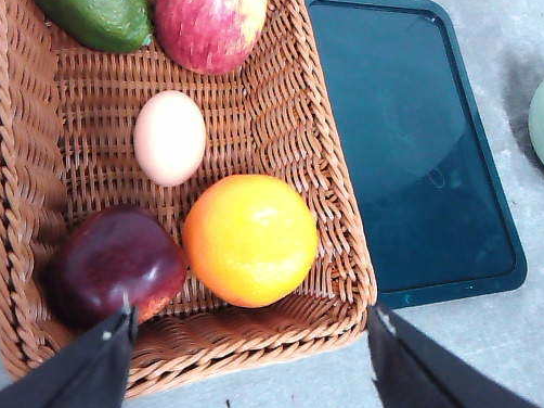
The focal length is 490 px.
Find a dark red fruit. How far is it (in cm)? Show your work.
Location: (114, 265)
Opposite edges: (60, 319), (163, 228)
Apparent span = √((163 − 60)² + (319 − 228)²) = 137 px
Actual span ≈ 6.7 cm
Distance from the camera = focal length × actual span / apparent span = 490 × 6.7 / 137 = 24.0 cm
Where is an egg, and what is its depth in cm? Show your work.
Location: (169, 137)
Opposite edges: (170, 90), (170, 186)
Apparent span = 186 − 90 = 96 px
Actual span ≈ 5.9 cm
Distance from the camera = focal length × actual span / apparent span = 490 × 5.9 / 96 = 30.1 cm
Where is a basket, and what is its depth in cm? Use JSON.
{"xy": [16, 158], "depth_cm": 24.3}
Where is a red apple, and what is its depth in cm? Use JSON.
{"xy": [211, 7], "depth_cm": 29.2}
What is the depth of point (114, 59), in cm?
33.4
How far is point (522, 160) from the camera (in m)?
0.456
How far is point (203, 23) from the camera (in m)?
0.296
